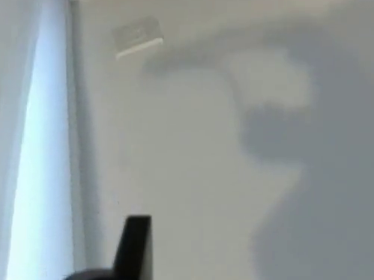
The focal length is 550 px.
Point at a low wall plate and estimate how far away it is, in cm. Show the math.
Pixel: (137, 37)
Edges: (114, 42), (159, 28)
Size in the image = sqrt((159 - 114)^2 + (42 - 28)^2) = 47 px
True size ≈ 6.6 cm
Distance from the camera = focal length * true size / size in the image = 550 * 6.6 / 47 = 77.2 cm
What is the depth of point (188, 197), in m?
0.45
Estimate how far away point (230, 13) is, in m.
0.73
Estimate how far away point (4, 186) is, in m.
0.46
